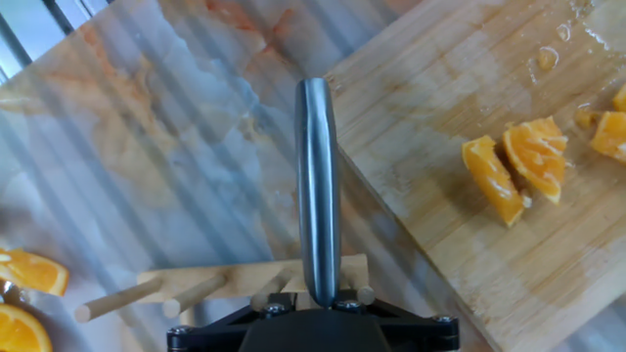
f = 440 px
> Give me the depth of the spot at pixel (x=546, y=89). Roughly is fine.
12 inches
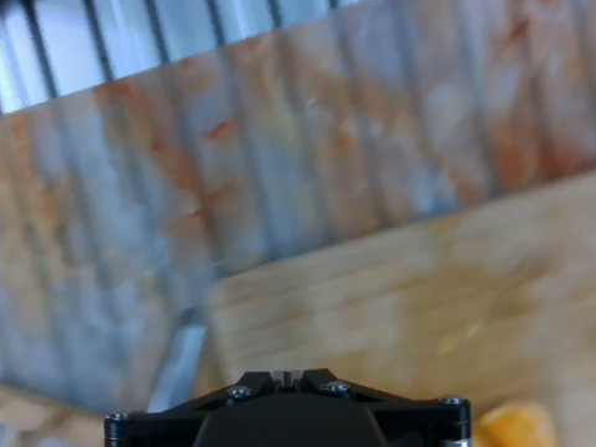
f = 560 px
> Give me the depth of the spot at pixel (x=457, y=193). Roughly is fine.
15 inches
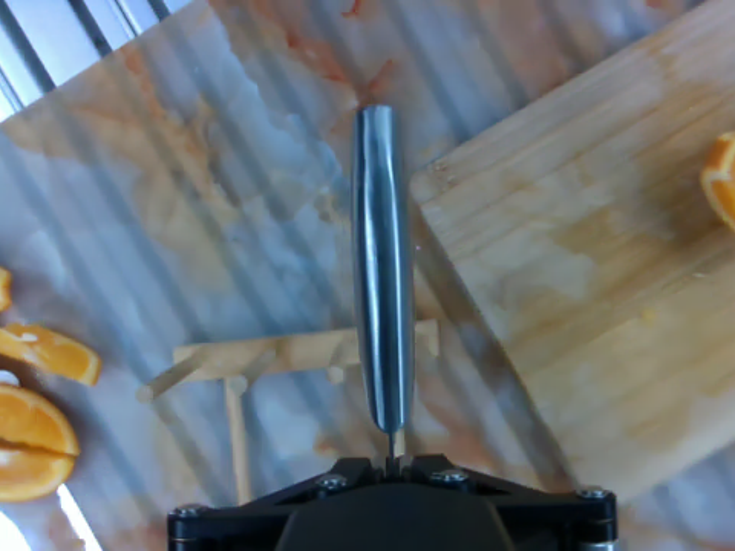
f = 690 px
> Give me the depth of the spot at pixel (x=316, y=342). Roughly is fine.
16 inches
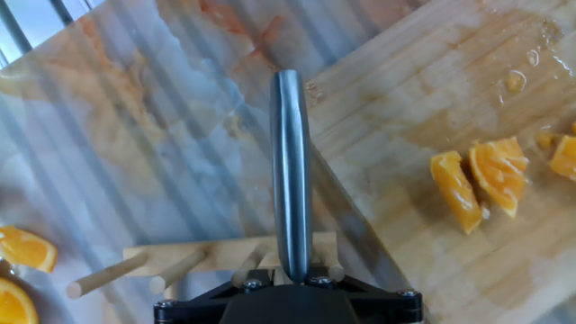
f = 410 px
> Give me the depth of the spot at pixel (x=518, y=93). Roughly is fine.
12 inches
